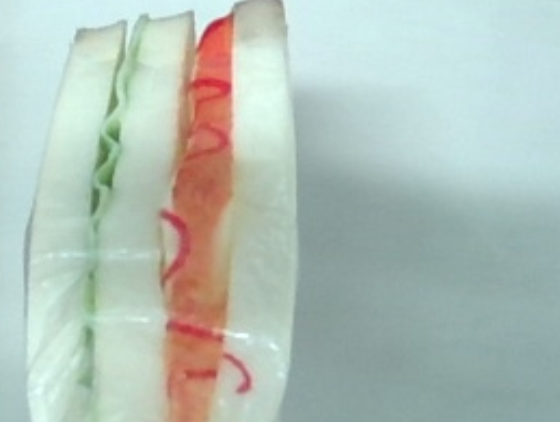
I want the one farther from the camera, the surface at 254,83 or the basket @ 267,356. Not visible.
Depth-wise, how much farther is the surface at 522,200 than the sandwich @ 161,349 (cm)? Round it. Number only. 17
